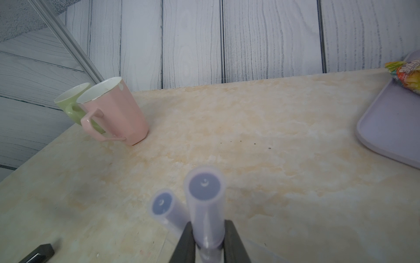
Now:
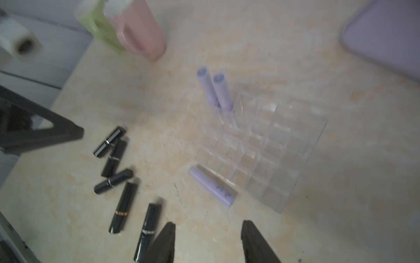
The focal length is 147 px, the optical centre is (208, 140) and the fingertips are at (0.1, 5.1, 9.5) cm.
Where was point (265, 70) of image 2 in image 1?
[268, 169]
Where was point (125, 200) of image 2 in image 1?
out of view
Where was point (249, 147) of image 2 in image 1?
out of view
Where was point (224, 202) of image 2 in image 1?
out of view
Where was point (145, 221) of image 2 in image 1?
out of view
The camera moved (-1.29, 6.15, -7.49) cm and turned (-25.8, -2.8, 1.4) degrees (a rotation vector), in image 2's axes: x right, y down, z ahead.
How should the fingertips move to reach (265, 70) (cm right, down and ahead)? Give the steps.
Match in image 1: (268, 169)
Lens distortion: small, but non-square pixels can throw off triangulation
Depth ≈ 26.2 cm
Right of the camera ≈ 10.3 cm
Down from the camera ≈ -11.5 cm
From the fingertips = (right, down, depth) - fingertips = (10.3, -11.5, 26.2) - (0.1, 5.1, 9.5) = (10.2, -16.6, 16.7) cm
Between the fingers? no
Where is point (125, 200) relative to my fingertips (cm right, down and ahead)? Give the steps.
Match in image 1: out of view, so can't triangulate
Depth ≈ 25.4 cm
Right of the camera ≈ -14.2 cm
Down from the camera ≈ 9.7 cm
From the fingertips = (right, down, depth) - fingertips = (-14.2, 9.7, 25.4) - (0.1, 5.1, 9.5) = (-14.3, 4.6, 15.9) cm
Between the fingers? no
